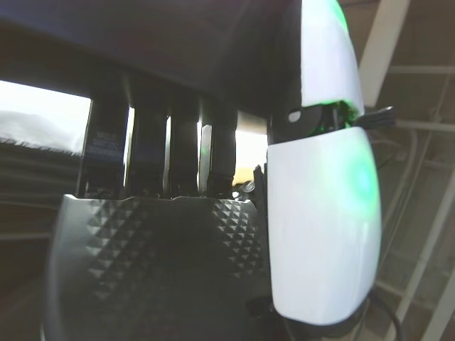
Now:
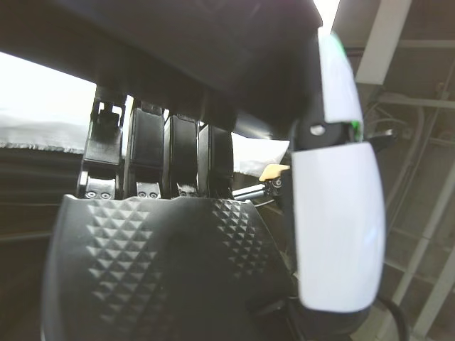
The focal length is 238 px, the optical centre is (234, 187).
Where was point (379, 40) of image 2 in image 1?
[371, 65]
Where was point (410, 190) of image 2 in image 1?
[406, 212]
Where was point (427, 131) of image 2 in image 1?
[421, 153]
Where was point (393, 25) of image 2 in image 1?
[384, 51]
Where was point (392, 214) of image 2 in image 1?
[388, 236]
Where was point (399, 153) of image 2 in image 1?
[394, 174]
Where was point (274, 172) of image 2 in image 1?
[249, 176]
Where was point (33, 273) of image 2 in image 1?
out of view
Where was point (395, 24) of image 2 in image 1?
[386, 50]
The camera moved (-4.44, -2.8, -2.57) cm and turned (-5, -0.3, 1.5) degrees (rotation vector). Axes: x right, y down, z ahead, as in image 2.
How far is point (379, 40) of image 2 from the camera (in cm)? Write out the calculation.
Match in image 1: (371, 65)
Lens distortion: too large to triangulate
Depth by eye ≈ 169.3 cm
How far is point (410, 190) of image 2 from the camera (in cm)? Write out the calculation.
Match in image 1: (406, 212)
Lens distortion: small
With the camera's turn undone = (406, 212) rotated by (5, 0.3, -1.5) degrees = (407, 187)
Shift in x = 407 - 410 = -3 px, too small to triangulate
Depth by eye ≈ 204.7 cm
